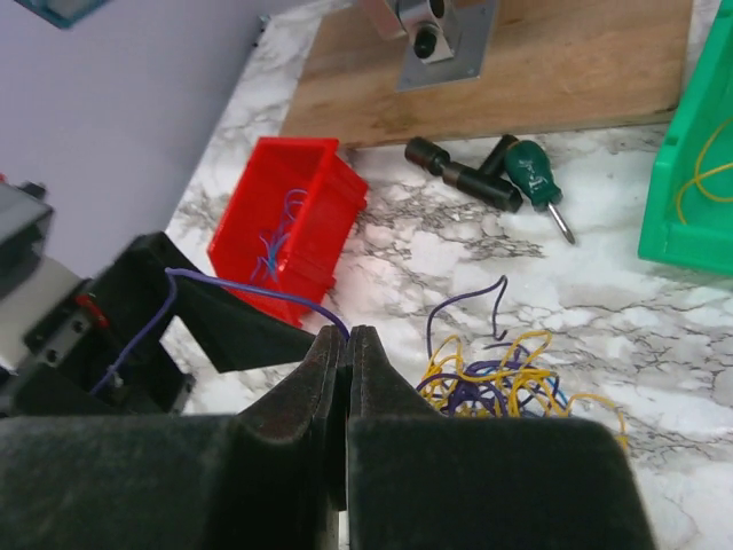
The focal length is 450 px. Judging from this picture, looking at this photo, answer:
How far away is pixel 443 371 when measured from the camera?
372 millimetres

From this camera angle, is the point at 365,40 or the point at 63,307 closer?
the point at 63,307

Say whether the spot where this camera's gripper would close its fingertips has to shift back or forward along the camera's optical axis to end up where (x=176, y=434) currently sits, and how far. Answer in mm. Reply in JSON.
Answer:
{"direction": "back", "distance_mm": 116}

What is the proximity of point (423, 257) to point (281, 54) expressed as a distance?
452 millimetres

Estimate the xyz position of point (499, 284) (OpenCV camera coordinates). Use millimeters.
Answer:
(108, 6, 373)

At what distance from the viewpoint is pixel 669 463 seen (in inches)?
10.82

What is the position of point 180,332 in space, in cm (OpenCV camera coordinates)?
(-24.3, 7.1, 57.6)

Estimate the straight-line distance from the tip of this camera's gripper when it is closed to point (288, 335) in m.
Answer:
0.128

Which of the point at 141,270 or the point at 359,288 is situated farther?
the point at 359,288

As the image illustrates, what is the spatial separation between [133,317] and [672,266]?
0.346 metres

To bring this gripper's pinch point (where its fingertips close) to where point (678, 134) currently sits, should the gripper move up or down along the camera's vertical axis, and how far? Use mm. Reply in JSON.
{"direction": "up", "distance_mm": 103}

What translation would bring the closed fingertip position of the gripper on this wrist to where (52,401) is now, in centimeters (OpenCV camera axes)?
(-11.4, 2.7, 1.8)

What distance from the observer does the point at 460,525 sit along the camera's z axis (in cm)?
2.9

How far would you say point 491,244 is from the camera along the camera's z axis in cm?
38.9

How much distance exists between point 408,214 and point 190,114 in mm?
482

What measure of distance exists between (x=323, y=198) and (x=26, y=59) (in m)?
0.452

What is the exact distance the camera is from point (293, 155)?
47.6cm

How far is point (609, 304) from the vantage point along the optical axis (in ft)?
1.061

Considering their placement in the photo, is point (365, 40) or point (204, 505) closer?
point (204, 505)

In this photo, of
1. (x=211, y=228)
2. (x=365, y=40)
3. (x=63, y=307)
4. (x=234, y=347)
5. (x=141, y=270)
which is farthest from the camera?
(x=211, y=228)

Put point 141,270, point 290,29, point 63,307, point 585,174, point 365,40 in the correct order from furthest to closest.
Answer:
point 290,29 > point 365,40 > point 585,174 > point 141,270 > point 63,307

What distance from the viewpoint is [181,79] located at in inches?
27.85

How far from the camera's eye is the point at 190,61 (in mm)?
713

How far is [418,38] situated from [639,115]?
0.714 feet

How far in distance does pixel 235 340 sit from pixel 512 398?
0.660 feet

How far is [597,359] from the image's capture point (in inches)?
12.44

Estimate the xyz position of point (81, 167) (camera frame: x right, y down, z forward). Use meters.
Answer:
(-0.406, -0.154, 0.627)
